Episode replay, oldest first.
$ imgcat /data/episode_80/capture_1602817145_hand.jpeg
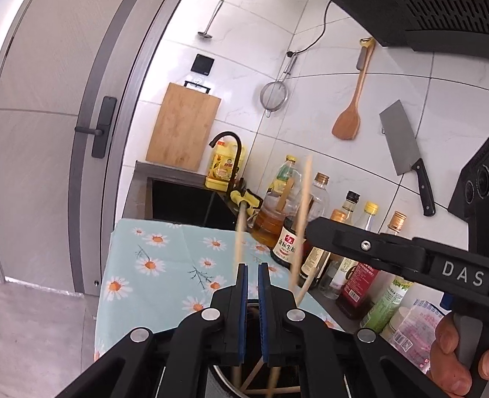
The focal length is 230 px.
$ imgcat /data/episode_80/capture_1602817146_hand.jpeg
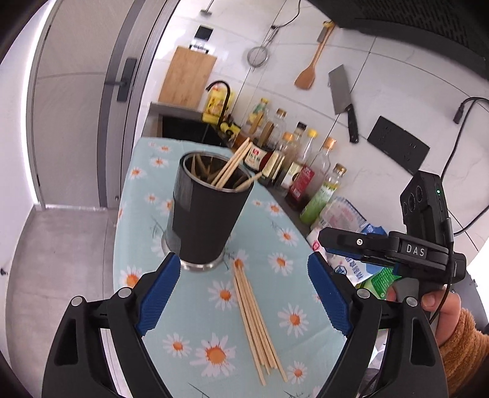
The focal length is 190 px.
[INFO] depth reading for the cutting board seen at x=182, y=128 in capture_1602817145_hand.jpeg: 96.6 centimeters.
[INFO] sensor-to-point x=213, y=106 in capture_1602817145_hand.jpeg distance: 98.3 centimeters.
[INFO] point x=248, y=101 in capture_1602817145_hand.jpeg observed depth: 104.6 centimeters.
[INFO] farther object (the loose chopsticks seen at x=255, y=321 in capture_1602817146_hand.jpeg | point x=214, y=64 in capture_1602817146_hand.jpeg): Point x=214, y=64 in capture_1602817146_hand.jpeg.
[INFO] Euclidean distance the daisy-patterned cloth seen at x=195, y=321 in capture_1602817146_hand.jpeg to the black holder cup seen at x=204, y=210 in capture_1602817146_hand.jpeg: 16.0 centimeters.
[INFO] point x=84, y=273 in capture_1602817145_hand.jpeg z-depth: 105.2 centimeters.
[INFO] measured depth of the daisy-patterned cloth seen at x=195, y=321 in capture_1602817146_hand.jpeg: 22.7 centimeters.
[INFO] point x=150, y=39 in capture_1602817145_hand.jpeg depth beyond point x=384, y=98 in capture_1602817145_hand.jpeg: 27.3 centimeters.
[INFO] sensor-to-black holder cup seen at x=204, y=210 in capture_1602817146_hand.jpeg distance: 23.2 centimeters.
